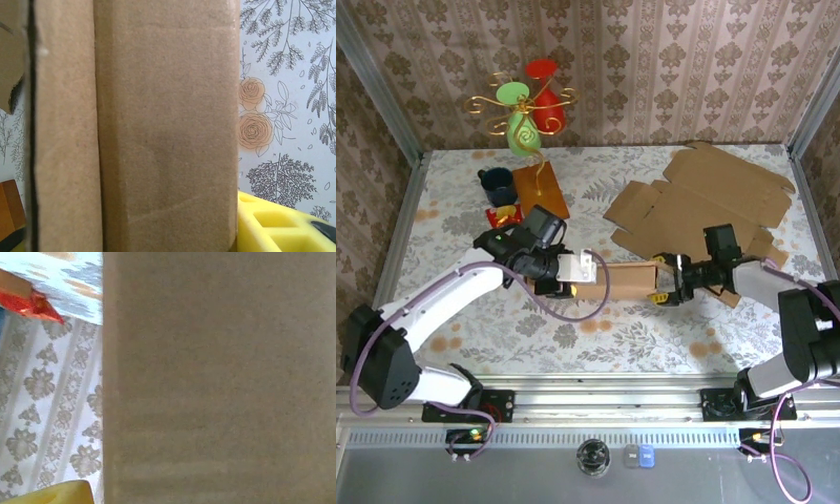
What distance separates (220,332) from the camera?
0.073 meters

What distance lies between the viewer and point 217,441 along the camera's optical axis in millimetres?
75

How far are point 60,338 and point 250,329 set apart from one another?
2.634 feet

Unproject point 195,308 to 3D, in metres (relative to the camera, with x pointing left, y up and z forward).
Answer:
(-0.006, 0.014, 0.073)

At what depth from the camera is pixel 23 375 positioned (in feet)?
2.750

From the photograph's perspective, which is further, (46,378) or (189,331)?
(46,378)

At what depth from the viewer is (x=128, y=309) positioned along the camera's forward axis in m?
0.072

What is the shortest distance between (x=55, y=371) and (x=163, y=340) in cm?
79.8

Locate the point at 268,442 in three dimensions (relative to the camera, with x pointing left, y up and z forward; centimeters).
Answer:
(-2.1, -1.3, 7.5)

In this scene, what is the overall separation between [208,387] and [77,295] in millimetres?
370

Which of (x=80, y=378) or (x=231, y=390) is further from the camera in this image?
(x=80, y=378)

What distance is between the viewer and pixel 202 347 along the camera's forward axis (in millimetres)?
73

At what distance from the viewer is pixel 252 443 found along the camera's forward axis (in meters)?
0.075

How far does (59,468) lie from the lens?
834 millimetres

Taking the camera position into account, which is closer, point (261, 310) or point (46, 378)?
point (261, 310)

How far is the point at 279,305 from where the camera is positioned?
0.073 metres

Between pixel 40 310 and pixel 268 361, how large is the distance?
0.446 meters

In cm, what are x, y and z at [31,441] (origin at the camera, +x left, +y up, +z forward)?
(29.1, -13.5, 83.8)

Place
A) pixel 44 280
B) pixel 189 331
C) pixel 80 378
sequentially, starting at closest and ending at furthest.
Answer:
pixel 189 331, pixel 44 280, pixel 80 378

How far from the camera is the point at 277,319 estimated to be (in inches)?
2.90

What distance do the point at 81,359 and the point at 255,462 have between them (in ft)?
2.570

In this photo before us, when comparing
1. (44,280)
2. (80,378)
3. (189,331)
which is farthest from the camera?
(80,378)
